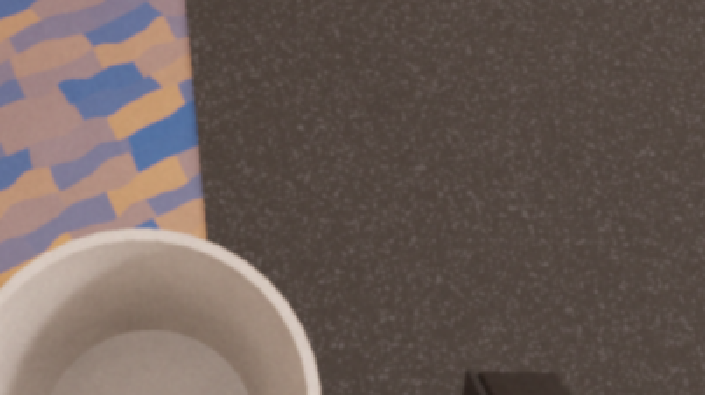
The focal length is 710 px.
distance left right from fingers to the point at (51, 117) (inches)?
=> 3.0 inches to the left
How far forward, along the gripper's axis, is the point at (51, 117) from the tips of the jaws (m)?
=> 0.214 metres
